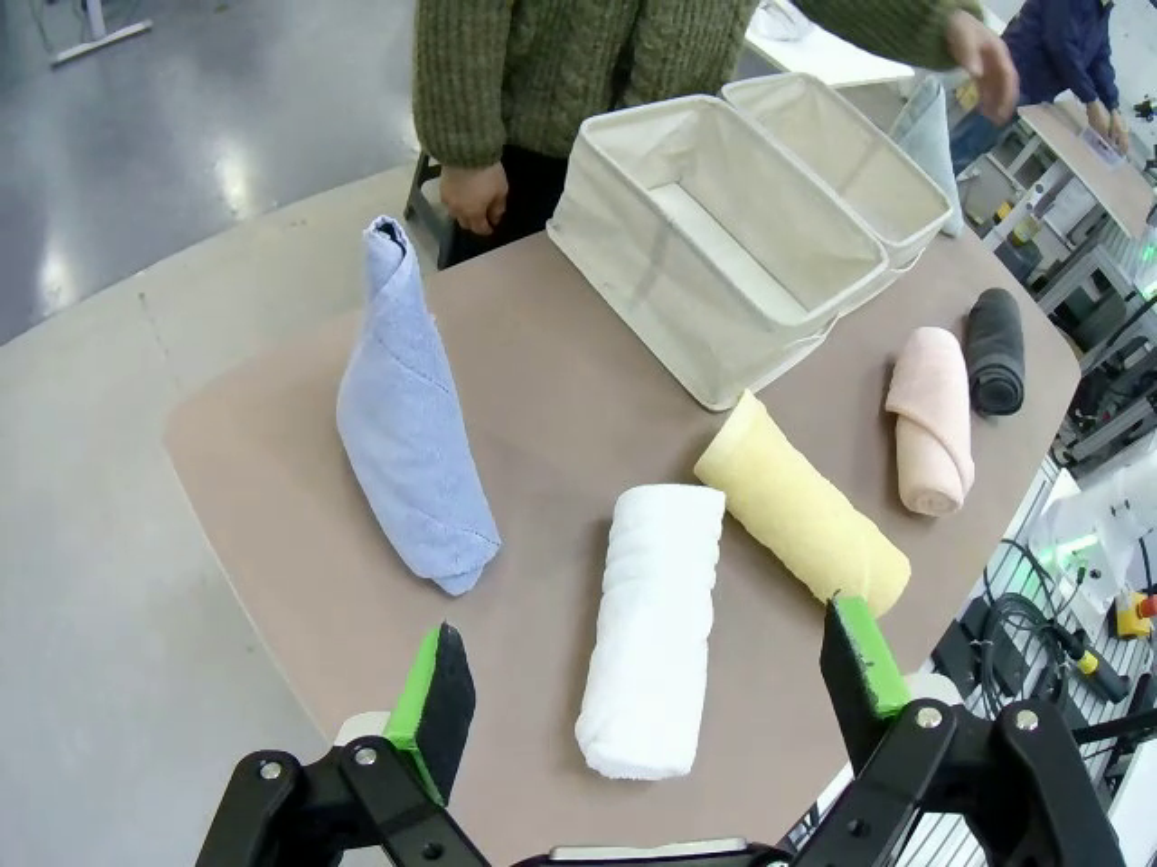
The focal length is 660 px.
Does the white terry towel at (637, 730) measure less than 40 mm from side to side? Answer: no
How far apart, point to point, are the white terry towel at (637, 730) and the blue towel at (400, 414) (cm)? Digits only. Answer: 26.2
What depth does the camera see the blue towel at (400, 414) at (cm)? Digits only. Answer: 42.1
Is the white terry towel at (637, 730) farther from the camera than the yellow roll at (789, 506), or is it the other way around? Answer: yellow roll
